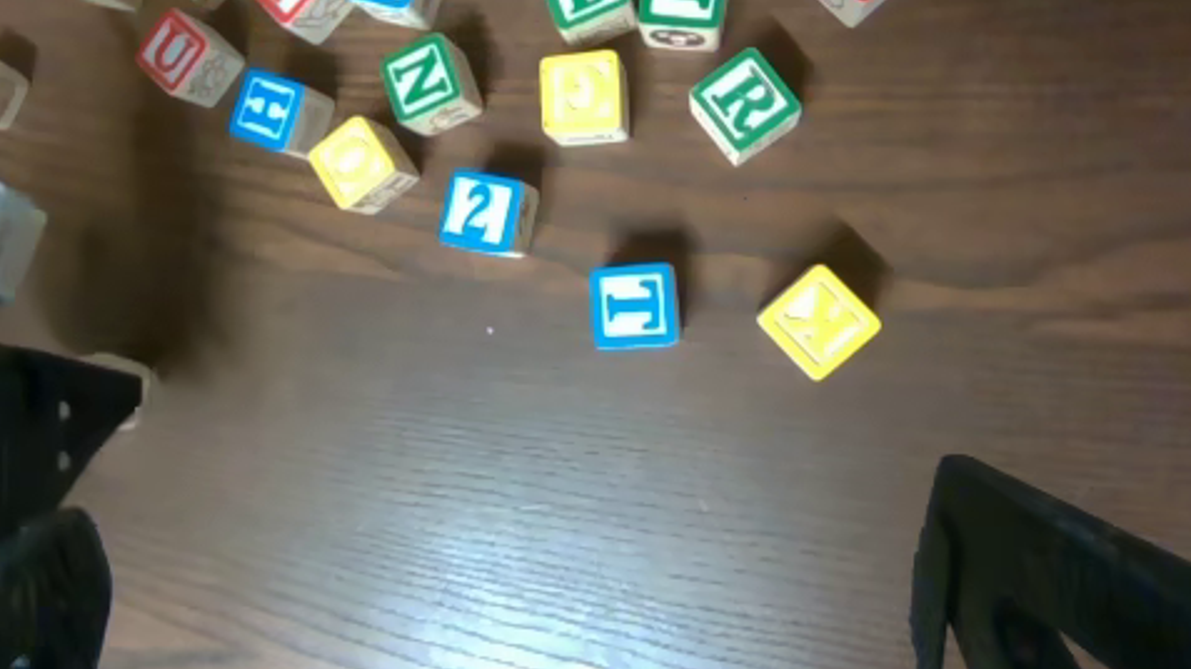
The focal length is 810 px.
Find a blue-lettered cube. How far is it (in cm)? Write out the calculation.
Location: (637, 303)
Endpoints: (591, 311), (678, 302)
Size in pixels = √((678 - 591)² + (311 - 302)²) = 87 px
True size ≈ 3.2 cm
Depth = focal length × true size / size in pixels = 810 × 3.2 / 87 = 29.8 cm
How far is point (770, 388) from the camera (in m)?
0.314
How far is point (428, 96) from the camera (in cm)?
32.8
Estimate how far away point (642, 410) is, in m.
0.328
